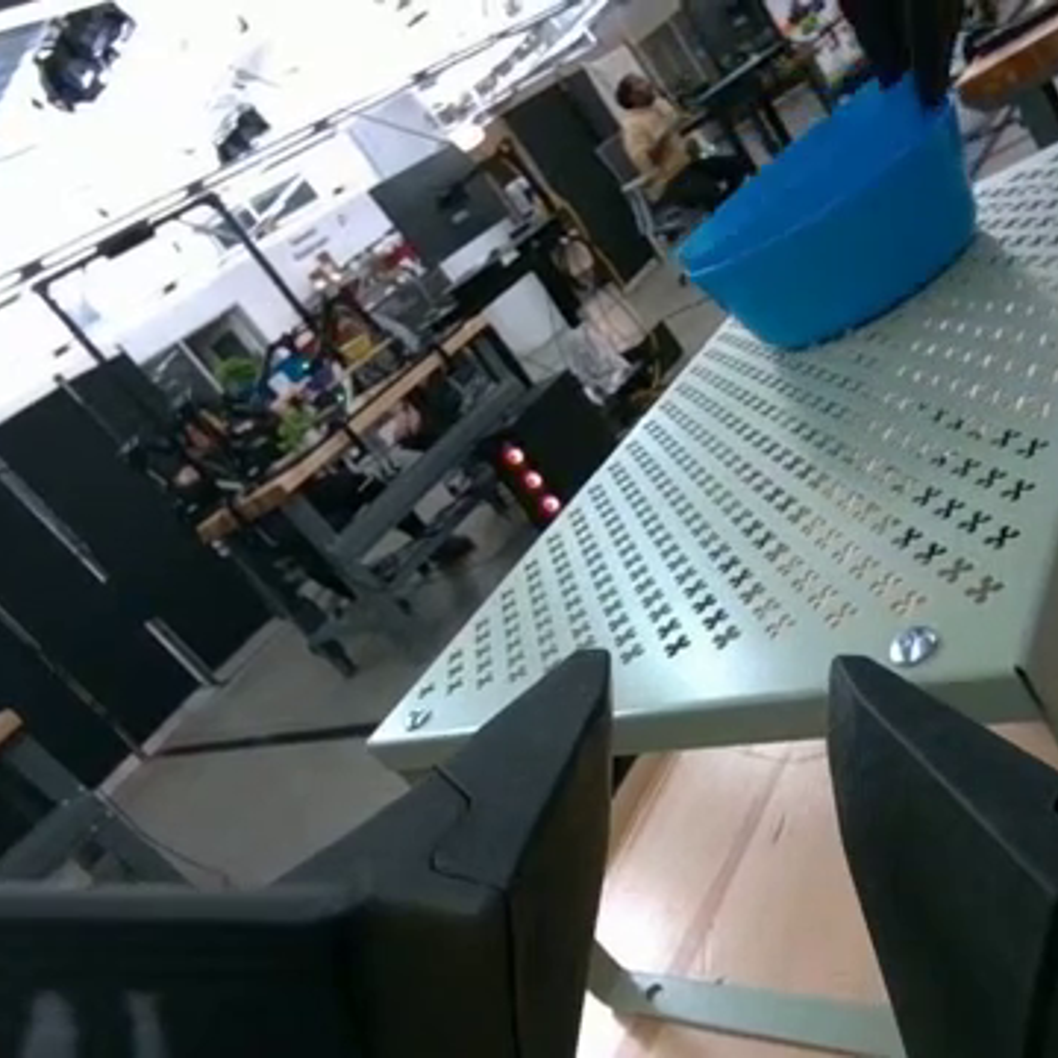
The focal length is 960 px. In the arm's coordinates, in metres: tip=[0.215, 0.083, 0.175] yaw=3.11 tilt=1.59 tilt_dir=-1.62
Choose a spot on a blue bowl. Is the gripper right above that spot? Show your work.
Blue bowl: at (841, 230)
Going straight down, the gripper lands: below the image
Offset right in the image ≈ 0.074 m
Offset up in the image ≈ 0.249 m
Image right, in the arm's axes = (cos(yaw), sin(yaw)) = (cos(3.11), sin(3.11)) = (-1.000, 0.032)
Image up, in the arm's axes = (-sin(yaw), cos(yaw)) = (-0.032, -1.000)
Move = offset right * image right + offset up * image up = 0.074 * (-1.000, 0.032) + 0.249 * (-0.032, -1.000) = (-0.082, -0.247) m
New position = tip + move = (0.215, 0.083) + (-0.082, -0.247) = (0.133, -0.164) m
Distance to move = sqrt((-0.082)^2 + (-0.247)^2) = 0.260 m
Lined up (within 0.02 m)? 0.260 >= 0.02, so no
